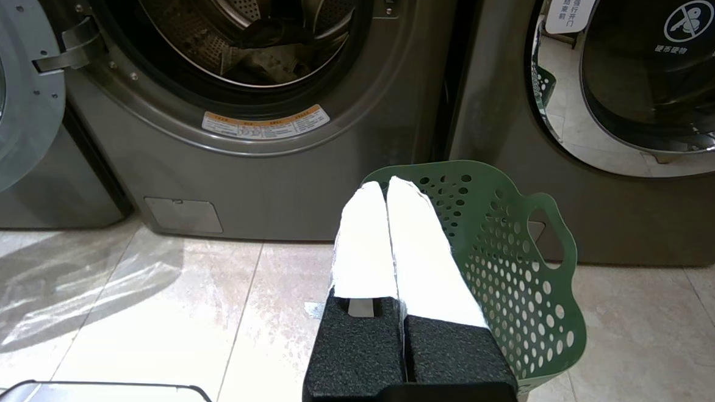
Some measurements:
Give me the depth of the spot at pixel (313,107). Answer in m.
I'd estimate 0.741 m.
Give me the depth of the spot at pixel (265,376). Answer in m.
I'd estimate 0.761 m.
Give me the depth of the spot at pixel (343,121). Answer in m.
I'd estimate 0.734 m.
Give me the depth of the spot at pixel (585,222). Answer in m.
I'd estimate 0.838 m.
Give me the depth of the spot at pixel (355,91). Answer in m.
I'd estimate 0.706 m.
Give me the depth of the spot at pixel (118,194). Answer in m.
I'd estimate 0.973 m.
